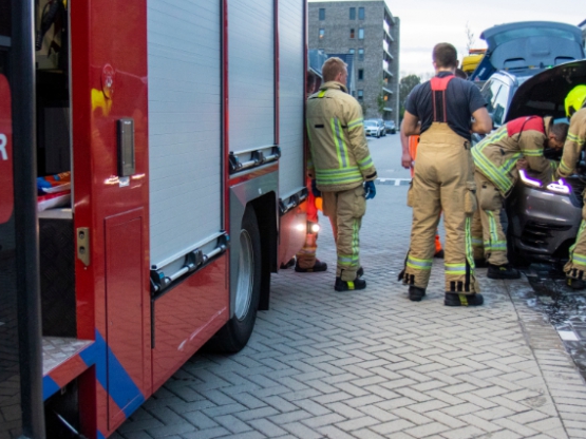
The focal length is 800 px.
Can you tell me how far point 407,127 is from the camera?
676 centimetres

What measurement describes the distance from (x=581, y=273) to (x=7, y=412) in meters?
5.88

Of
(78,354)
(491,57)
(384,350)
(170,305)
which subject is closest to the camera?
(78,354)

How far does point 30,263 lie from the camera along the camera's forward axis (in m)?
2.15

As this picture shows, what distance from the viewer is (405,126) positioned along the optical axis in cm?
673

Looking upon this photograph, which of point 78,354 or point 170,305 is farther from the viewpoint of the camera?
point 170,305

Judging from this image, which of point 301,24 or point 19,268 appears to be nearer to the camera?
point 19,268

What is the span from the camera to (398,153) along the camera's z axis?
30662mm

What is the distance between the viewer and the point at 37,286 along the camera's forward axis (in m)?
2.19

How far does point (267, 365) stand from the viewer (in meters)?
4.93

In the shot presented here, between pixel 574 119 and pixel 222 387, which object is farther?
pixel 574 119

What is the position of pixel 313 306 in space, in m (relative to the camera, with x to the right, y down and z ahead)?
(0.16, 0.70, 6.47)

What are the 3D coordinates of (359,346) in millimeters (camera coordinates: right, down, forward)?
(435, 836, 5345)

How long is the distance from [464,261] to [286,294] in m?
1.51

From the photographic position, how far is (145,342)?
3.19 metres

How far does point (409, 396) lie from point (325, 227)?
264 inches

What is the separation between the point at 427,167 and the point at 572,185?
1782 mm

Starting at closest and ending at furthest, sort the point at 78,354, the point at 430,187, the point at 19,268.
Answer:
the point at 19,268 < the point at 78,354 < the point at 430,187

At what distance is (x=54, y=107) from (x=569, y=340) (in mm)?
4026

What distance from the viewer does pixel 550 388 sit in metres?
4.59

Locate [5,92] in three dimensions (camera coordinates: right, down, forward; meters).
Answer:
(-0.74, -0.33, 2.02)

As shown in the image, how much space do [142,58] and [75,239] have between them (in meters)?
0.81

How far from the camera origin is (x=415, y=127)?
6732 mm
